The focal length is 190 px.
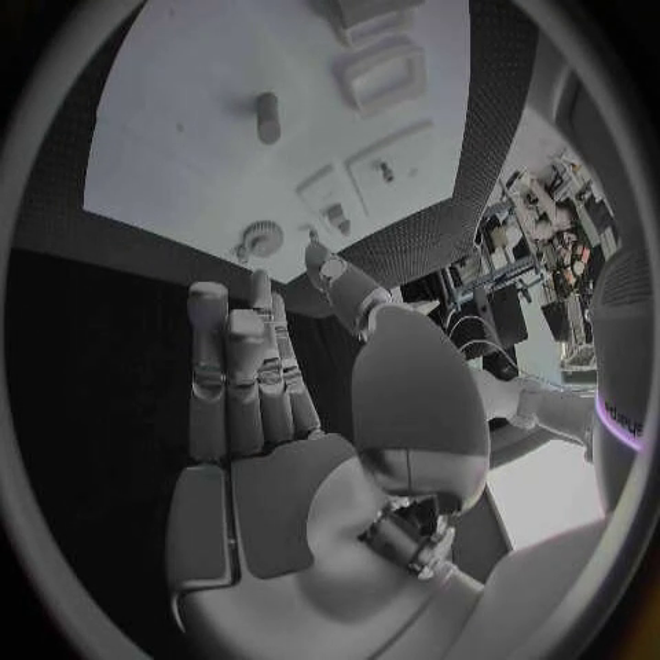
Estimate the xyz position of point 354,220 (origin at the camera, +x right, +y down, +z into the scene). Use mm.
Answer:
(48, -143, 283)

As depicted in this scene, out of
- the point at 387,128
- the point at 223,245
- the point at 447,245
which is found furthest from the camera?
the point at 447,245

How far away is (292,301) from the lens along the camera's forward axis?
556 mm

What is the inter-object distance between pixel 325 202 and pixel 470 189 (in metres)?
0.287

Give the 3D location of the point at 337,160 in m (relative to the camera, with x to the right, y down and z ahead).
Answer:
(0.014, -0.154, 0.177)

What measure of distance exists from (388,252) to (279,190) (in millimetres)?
307

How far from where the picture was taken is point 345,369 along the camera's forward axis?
72.52 inches

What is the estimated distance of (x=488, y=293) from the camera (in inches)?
36.16

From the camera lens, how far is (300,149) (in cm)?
15.5

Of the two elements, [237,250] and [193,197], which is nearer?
[193,197]

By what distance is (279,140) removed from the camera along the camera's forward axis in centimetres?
14.1

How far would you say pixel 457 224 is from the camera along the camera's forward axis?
1.156 feet

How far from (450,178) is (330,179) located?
20.2cm

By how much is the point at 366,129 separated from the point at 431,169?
12.2 cm

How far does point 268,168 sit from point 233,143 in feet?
0.154

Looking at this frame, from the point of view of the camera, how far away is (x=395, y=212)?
0.283 meters

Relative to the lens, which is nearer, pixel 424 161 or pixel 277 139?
pixel 277 139

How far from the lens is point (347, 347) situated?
6.693 ft

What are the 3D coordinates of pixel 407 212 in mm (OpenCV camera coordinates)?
(150, -169, 290)

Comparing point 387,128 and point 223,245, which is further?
point 223,245

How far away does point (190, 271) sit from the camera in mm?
268

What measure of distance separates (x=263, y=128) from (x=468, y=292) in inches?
53.36

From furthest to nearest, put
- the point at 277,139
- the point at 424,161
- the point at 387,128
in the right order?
the point at 424,161
the point at 387,128
the point at 277,139
